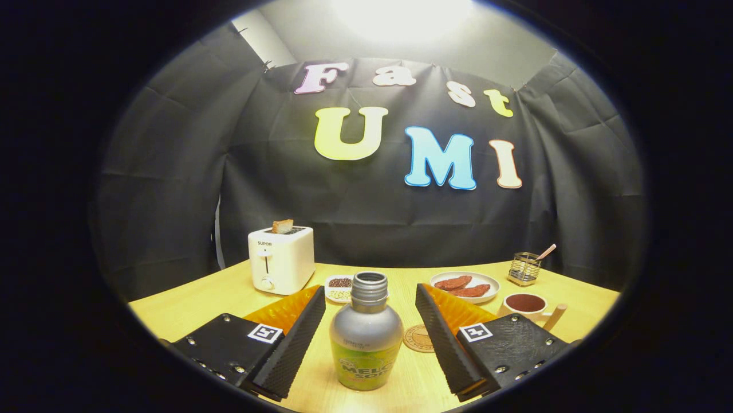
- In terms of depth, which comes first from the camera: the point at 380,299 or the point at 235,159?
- the point at 380,299
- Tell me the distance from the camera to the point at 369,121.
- 67.9 cm
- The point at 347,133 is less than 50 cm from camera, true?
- no
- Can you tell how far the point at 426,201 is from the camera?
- 67.9 cm
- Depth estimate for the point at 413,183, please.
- 67.6 cm
